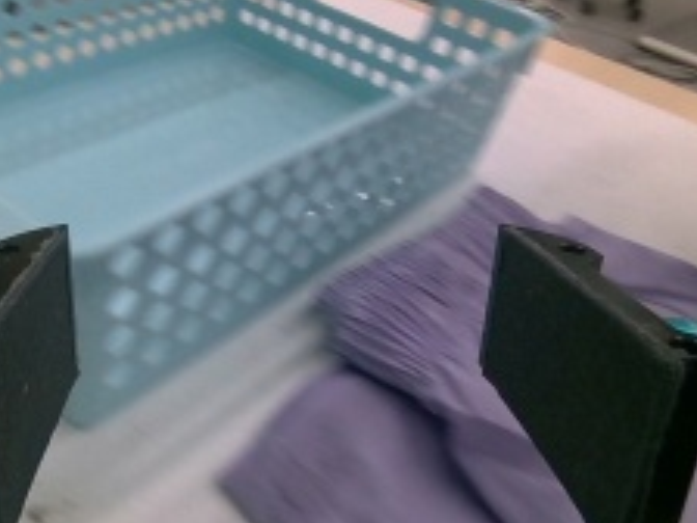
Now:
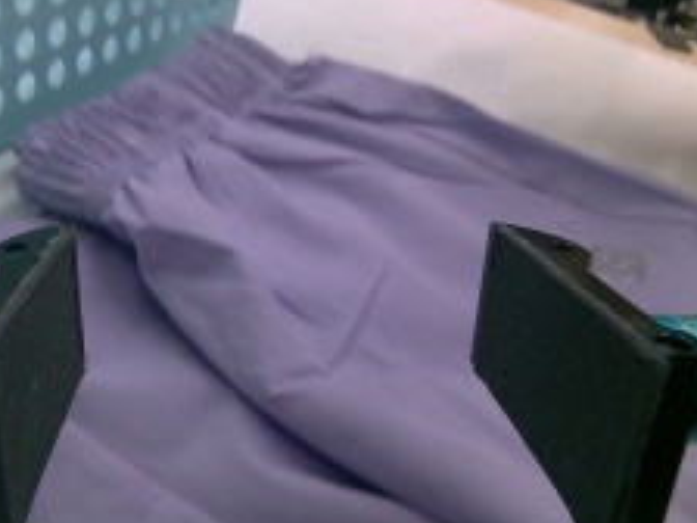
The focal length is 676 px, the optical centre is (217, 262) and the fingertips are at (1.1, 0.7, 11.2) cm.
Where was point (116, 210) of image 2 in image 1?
[437, 391]
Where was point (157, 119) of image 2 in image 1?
[448, 291]
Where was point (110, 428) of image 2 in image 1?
out of view
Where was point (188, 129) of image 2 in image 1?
[473, 301]
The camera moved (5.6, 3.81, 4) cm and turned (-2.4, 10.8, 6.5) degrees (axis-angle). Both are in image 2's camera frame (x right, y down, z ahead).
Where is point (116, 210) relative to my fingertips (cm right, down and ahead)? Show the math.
Match in image 1: (437, 391)
Lens distortion: small
With the camera's turn undone = (437, 391) rotated by (2.4, -10.8, -6.5) degrees = (313, 340)
Parallax in x = 313 - 116 = 197 px
Pixels from centre = 313 - 217 = 96 px
Depth = (focal length * move right - pixels from centre * move ahead) / parallax = (676 * 5.6 - 96 * 4) / 197 = (3785.6 - 384) / 197 = 3401.6 / 197 = 17.3 cm
Right of the camera = (x - centre x) * depth / focal length = (116 - 217) * 17.3 / 676 = -2.6 cm
Down from the camera = (y - centre y) * depth / focal length = (210 - 262) * 17.3 / 676 = -1.3 cm
Offset = (right, down, depth) - fingertips = (-2.6, -1.3, 17.3) - (1.1, 0.7, 11.2) = (-3.7, -2.0, 6.1) cm
Between the fingers? no
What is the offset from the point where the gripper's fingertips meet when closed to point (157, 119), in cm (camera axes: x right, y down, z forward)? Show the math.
Match in image 1: (448, 291)
Lens distortion: small
With the camera's turn undone = (448, 291) rotated by (2.4, -10.8, -6.5) degrees = (313, 244)
Parallax in x = 313 - 157 = 156 px
Pixels from centre = 313 - 217 = 96 px
Depth = (focal length * move right - pixels from centre * move ahead) / parallax = (676 * 5.6 - 96 * 4) / 156 = (3785.6 - 384) / 156 = 3401.6 / 156 = 21.8 cm
Right of the camera = (x - centre x) * depth / focal length = (157 - 217) * 21.8 / 676 = -1.9 cm
Down from the camera = (y - centre y) * depth / focal length = (119 - 262) * 21.8 / 676 = -4.6 cm
Offset = (right, down, depth) - fingertips = (-1.9, -4.6, 21.8) - (1.1, 0.7, 11.2) = (-3.0, -5.3, 10.6) cm
Between the fingers? no
